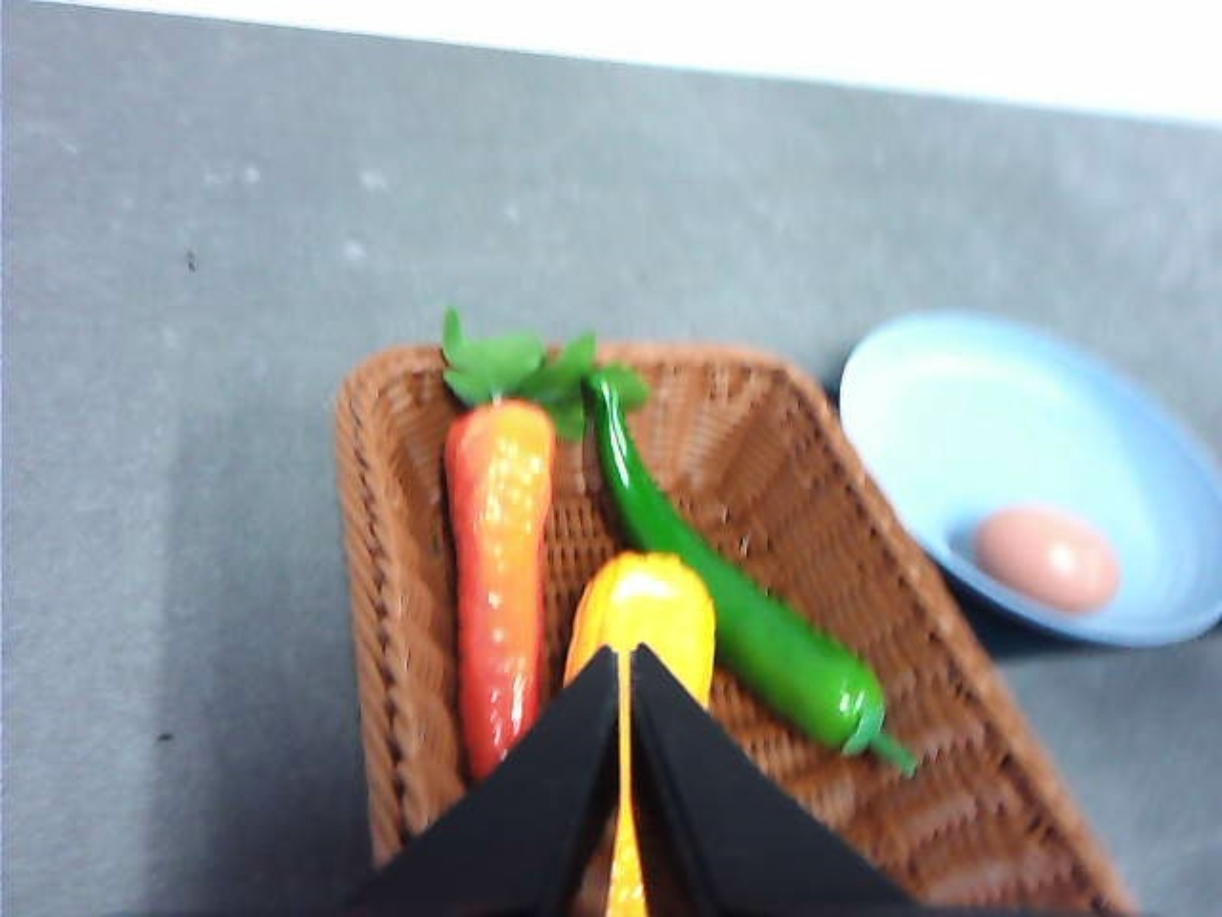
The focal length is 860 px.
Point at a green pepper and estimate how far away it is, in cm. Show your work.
Pixel: (812, 679)
Edge pixels: (596, 432), (869, 748)
Span in the image = sqrt((869 - 596)^2 + (748 - 432)^2) = 418 px
Real span: about 14.9 cm
Depth = focal length * real span / span in the image = 860 * 14.9 / 418 = 30.7 cm
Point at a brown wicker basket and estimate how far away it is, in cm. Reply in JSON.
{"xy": [736, 430], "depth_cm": 38.0}
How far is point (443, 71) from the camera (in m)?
0.631
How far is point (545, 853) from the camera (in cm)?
7.4
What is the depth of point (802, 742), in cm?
30.7
